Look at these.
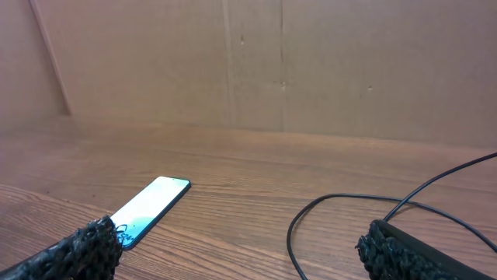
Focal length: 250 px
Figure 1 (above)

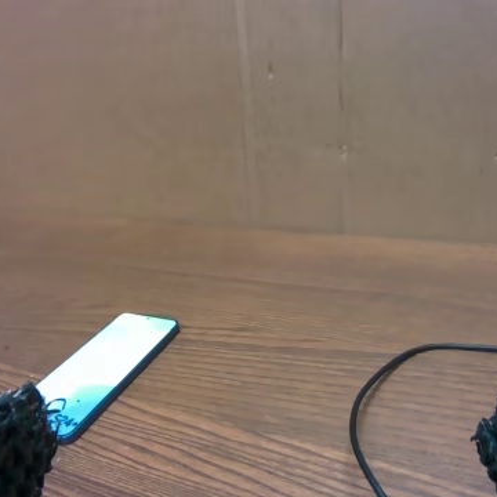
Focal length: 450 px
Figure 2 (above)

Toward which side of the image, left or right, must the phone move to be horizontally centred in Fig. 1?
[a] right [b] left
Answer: a
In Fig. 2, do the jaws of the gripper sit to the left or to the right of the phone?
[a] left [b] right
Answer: b
